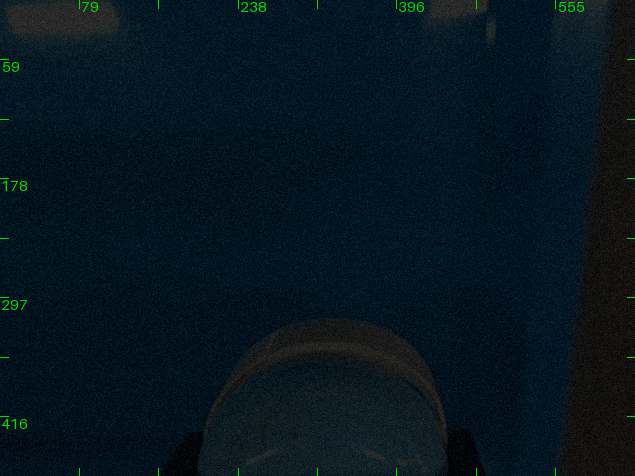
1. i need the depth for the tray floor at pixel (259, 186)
Somewhere near 19.0 cm.
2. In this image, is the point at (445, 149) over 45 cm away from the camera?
Nope
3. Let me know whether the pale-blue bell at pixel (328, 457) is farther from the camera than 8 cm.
Yep
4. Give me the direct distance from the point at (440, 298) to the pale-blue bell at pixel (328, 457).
Looks like 9.2 cm.
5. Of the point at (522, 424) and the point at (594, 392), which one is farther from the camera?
Farther: the point at (594, 392)
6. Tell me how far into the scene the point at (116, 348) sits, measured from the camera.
About 21.1 cm.
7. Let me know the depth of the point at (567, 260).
Roughly 15.7 cm.
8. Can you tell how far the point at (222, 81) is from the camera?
About 18.3 cm from the camera.
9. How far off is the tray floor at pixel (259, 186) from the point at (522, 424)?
Close to 11.3 cm.
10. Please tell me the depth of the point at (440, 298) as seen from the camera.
The camera is 19.3 cm from the point at (440, 298).
